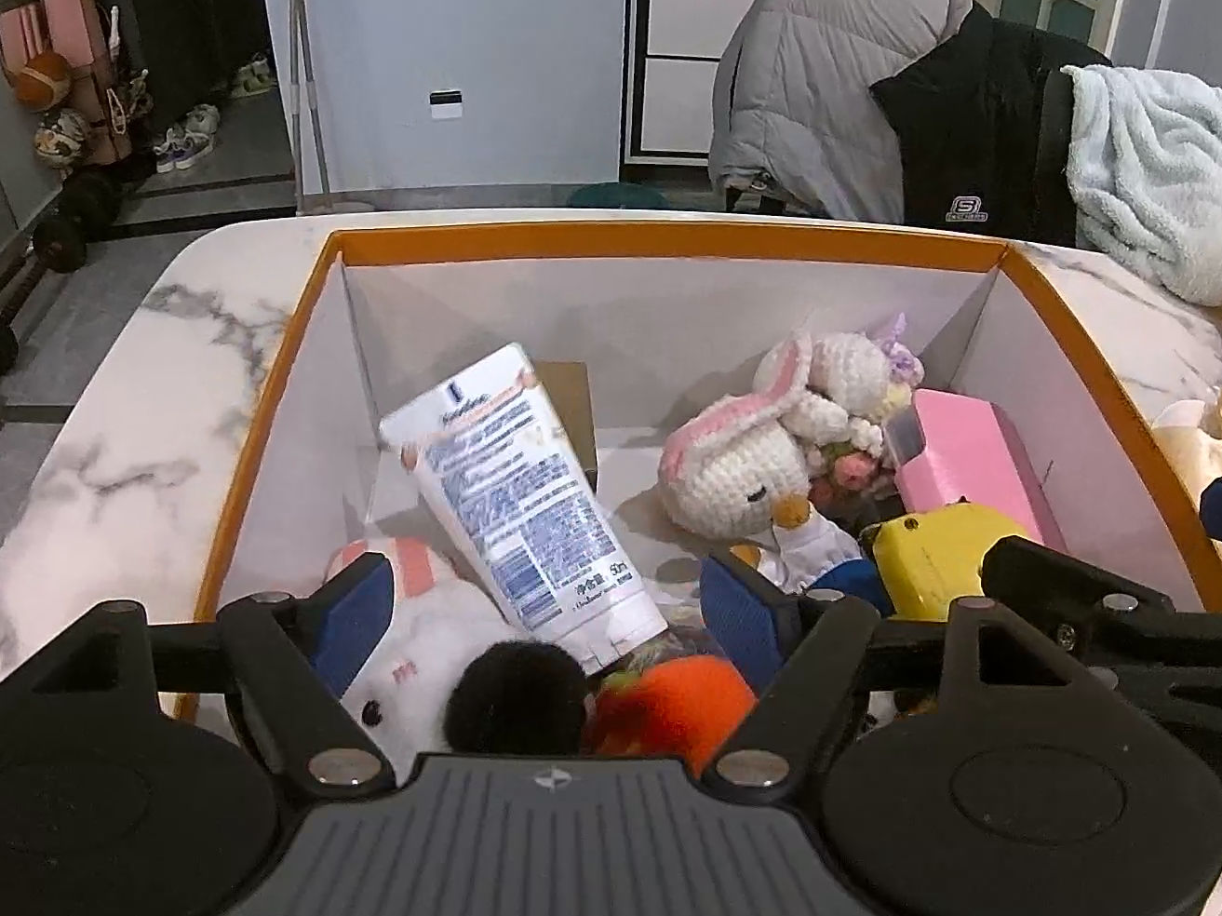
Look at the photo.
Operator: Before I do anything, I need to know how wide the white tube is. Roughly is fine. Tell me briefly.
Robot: It measures about 50 millimeters.
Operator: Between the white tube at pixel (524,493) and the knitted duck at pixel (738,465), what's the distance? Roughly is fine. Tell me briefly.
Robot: Just about 83 millimeters.
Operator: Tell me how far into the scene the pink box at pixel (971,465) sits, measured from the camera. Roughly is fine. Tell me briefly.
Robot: Roughly 228 millimeters from the viewpoint.
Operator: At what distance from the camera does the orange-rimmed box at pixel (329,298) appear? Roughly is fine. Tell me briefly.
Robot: The orange-rimmed box at pixel (329,298) sits about 248 millimeters away.
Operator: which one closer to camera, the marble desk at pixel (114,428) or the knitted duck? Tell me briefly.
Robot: The knitted duck, by the look of it.
